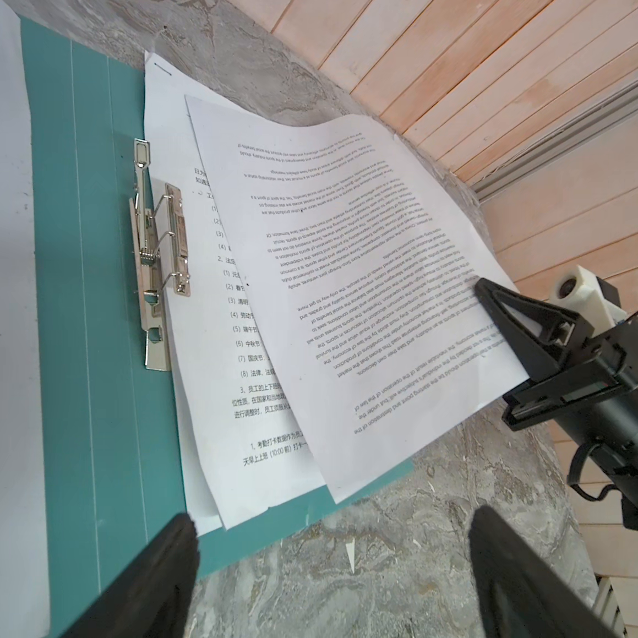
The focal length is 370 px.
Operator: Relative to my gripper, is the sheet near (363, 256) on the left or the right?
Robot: My answer: right.
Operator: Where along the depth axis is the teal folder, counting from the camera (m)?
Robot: Depth: 0.186 m.
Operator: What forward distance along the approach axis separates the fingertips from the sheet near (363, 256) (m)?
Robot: Close to 0.252 m.
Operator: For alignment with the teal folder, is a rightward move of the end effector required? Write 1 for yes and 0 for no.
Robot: 0
